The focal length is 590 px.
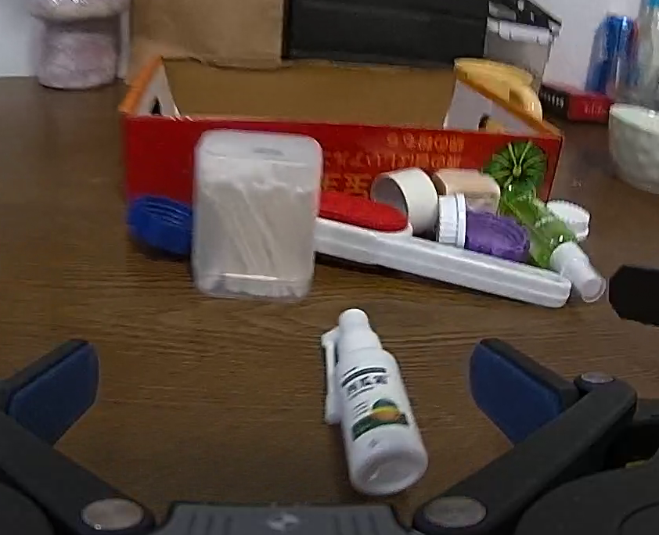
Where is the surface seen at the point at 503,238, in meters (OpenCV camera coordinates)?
(0.114, -0.017, 0.373)

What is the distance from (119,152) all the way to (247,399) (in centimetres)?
32.9

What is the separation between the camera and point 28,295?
0.964 ft

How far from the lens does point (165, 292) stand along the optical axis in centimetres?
31.7

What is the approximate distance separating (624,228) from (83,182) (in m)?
0.452

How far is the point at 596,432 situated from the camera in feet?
0.272

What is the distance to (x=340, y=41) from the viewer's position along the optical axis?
2.256 feet

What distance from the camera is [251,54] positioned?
0.706 metres

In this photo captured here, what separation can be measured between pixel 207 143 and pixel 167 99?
0.286m

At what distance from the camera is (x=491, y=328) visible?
1.045 feet

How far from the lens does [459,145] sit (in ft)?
1.344

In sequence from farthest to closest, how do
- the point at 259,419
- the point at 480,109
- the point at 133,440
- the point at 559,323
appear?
the point at 480,109, the point at 559,323, the point at 259,419, the point at 133,440

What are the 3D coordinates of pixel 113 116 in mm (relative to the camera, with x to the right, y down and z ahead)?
(-233, -161, 587)

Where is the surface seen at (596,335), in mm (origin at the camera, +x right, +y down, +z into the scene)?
(158, 43, 319)

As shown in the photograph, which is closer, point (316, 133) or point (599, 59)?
point (316, 133)

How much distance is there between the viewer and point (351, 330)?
267 millimetres

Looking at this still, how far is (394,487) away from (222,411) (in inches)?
3.20

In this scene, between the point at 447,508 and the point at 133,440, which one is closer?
the point at 447,508

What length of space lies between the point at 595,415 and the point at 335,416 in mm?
166

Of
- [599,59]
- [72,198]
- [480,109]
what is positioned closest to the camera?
[72,198]

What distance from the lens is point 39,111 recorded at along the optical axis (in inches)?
23.22

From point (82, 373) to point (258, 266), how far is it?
0.184 m

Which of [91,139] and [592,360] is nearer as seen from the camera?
[592,360]
